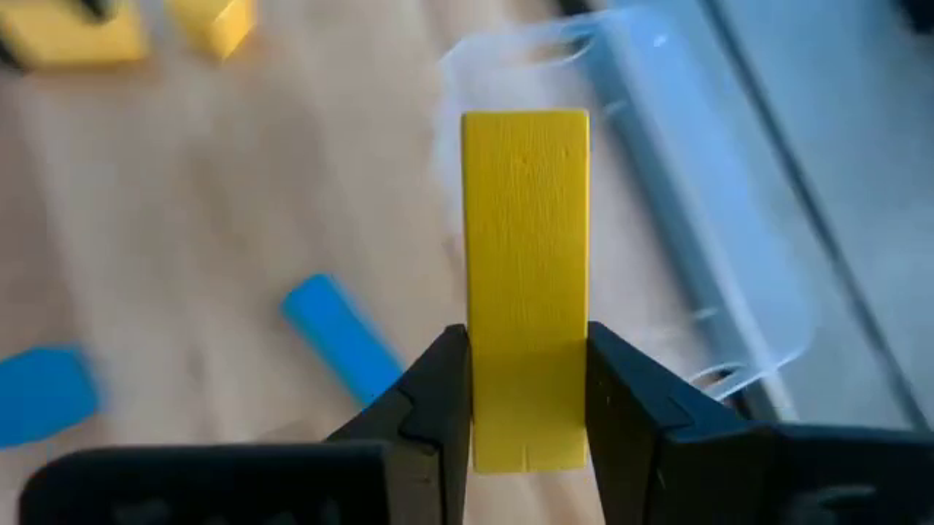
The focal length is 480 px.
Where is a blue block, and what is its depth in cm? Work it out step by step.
Location: (318, 311)
Edge pixels: (321, 355), (365, 319)
Span in the image = sqrt((365 - 321)^2 + (355 - 319)^2) = 57 px
Real span: about 2.7 cm
Distance from the camera = focal length * real span / span in the image = 480 * 2.7 / 57 = 22.7 cm
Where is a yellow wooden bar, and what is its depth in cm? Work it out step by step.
Location: (523, 146)
Edge pixels: (524, 112), (534, 470)
Span in the image = sqrt((534 - 524)^2 + (470 - 112)^2) = 358 px
Real span: about 7.1 cm
Distance from the camera = focal length * real span / span in the image = 480 * 7.1 / 358 = 9.5 cm
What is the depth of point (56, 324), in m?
0.219
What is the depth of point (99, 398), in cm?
21.4
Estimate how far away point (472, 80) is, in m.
0.311
